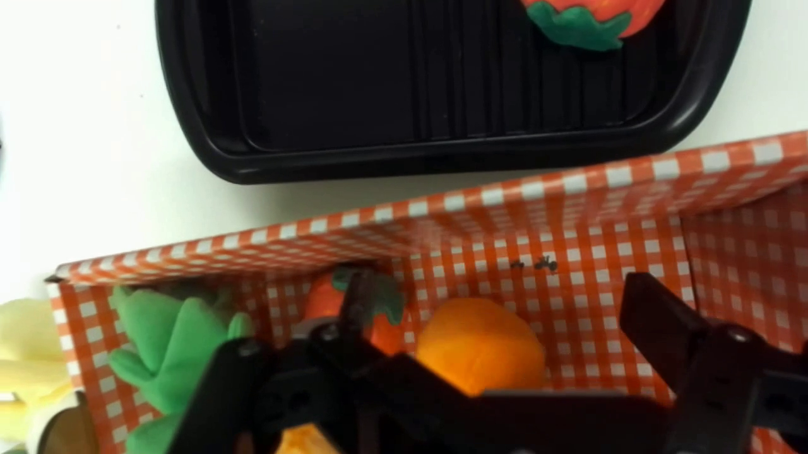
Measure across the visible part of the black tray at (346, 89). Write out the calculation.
True span ~ 24.3 cm
Opposite edges: (169, 91), (718, 91)
Apparent span = 718 - 169 = 549 px
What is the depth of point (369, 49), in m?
0.228
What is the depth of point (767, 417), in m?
0.113
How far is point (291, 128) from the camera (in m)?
0.246
